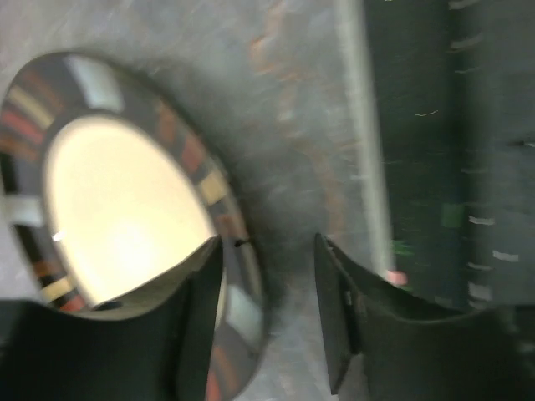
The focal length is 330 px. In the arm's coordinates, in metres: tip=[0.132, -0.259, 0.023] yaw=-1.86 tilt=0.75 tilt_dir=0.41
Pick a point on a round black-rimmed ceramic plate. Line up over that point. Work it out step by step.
Round black-rimmed ceramic plate: pixel (62, 88)
Where the gripper would land: (282, 232)
Error right in the picture ≈ -0.121 m
Error up in the picture ≈ 0.068 m
Picture right, in the arm's axes = (cos(yaw), sin(yaw)) = (cos(-1.86), sin(-1.86)) = (-0.285, -0.958)
Picture up, in the arm's axes = (-sin(yaw), cos(yaw)) = (0.958, -0.285)
Move = error right × picture right + error up × picture up = -0.121 × (-0.285, -0.958) + 0.068 × (0.958, -0.285) = (0.100, 0.097) m
New position = tip + move = (0.132, -0.259) + (0.100, 0.097) = (0.232, -0.162) m
Distance to move = √(0.100² + 0.097²) = 0.139 m
Already lined up (within 0.02 m)? 0.139 ≥ 0.02, so no
